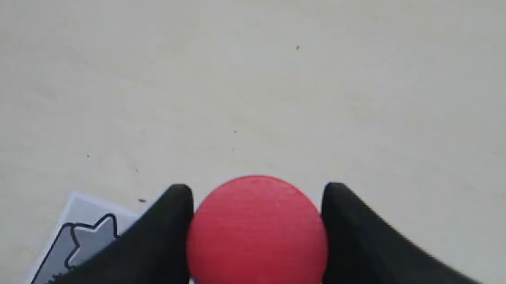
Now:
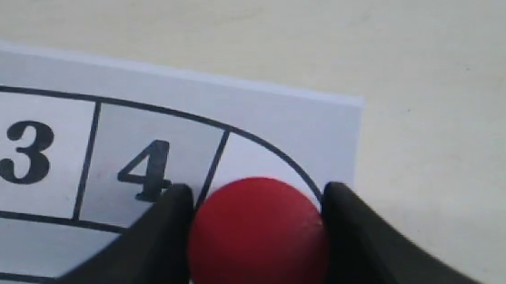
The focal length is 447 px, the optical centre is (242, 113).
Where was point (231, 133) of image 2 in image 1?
out of view
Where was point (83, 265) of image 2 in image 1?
on the gripper
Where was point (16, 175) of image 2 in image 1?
out of view
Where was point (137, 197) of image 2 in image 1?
out of view
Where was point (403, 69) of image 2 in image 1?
out of view
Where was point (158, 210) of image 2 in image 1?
on the gripper
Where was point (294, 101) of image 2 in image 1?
out of view
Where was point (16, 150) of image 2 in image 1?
out of view
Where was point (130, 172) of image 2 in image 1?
out of view
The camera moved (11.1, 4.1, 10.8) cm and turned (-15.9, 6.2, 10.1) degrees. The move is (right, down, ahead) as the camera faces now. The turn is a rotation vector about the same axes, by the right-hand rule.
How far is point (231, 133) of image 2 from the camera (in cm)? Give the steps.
Match in image 1: out of view, so can't triangulate
Depth ≈ 17.2 cm
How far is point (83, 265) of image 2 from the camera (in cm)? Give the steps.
Match in image 1: it moves with the camera, so can't triangulate
Depth ≈ 7.5 cm
